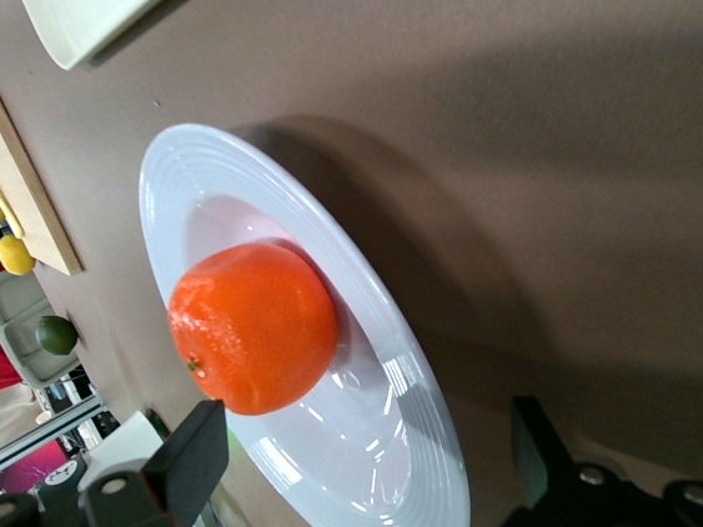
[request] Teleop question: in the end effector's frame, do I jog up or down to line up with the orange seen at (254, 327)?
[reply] Up
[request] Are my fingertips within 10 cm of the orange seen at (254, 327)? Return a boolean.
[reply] True
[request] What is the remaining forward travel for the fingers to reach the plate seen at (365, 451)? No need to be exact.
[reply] ~5 cm
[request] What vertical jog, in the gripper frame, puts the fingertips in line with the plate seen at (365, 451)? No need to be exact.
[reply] Down 5 cm
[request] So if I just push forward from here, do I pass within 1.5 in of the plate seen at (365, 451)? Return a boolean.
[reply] False
